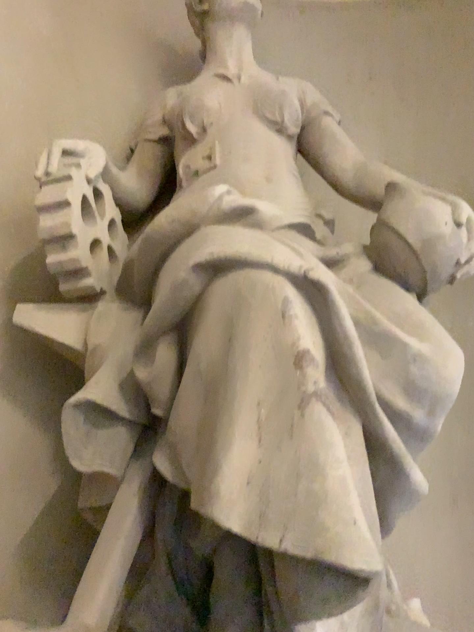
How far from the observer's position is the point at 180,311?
1.30 m

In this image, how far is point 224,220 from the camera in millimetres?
1567

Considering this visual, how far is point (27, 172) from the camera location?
2.32 m

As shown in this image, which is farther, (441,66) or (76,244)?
(441,66)

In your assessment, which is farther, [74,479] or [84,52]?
[84,52]

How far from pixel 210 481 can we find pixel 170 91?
1966 mm

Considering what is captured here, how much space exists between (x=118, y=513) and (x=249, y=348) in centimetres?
65

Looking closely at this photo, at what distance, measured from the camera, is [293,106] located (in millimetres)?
2322

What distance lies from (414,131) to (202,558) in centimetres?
264

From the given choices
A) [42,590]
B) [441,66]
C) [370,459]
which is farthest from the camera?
[441,66]

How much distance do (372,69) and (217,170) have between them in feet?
5.90

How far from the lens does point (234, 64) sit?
8.00 ft

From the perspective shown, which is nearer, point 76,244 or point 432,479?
point 76,244

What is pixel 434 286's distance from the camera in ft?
5.58

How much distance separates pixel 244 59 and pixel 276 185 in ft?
2.62

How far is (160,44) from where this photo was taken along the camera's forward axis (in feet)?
9.88

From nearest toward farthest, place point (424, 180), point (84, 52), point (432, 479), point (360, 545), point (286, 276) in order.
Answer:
point (360, 545) < point (286, 276) < point (432, 479) < point (84, 52) < point (424, 180)

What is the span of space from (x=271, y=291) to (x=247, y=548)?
642 millimetres

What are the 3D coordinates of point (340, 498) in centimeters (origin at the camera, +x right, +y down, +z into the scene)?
(18, 32, 92)

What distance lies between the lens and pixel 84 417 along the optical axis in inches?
57.8

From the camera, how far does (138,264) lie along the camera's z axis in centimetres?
166

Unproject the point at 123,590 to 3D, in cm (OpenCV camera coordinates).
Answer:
(-32, 76, 147)

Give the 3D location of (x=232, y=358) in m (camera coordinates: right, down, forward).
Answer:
(-0.01, 0.09, 1.11)
